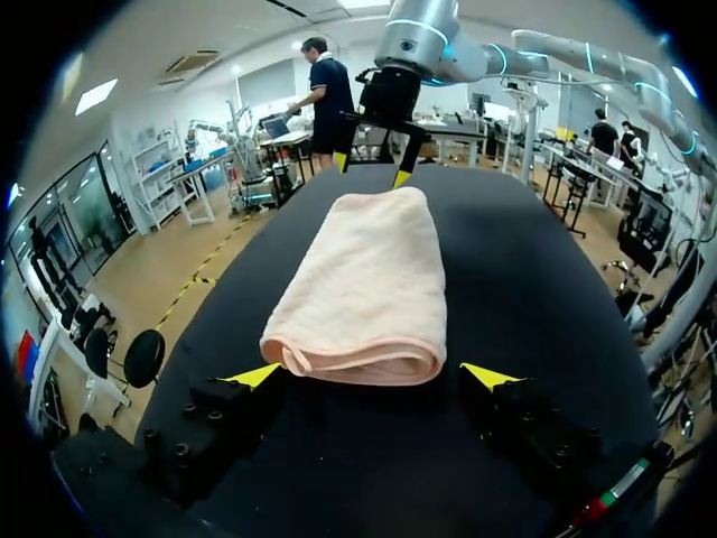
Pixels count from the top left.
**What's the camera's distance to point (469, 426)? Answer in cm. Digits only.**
15.4

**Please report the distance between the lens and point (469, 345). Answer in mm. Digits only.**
227

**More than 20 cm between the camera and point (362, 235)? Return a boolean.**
True

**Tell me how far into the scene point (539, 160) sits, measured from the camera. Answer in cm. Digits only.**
335.2

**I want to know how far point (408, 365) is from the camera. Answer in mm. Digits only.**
192

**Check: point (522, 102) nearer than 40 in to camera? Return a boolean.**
False

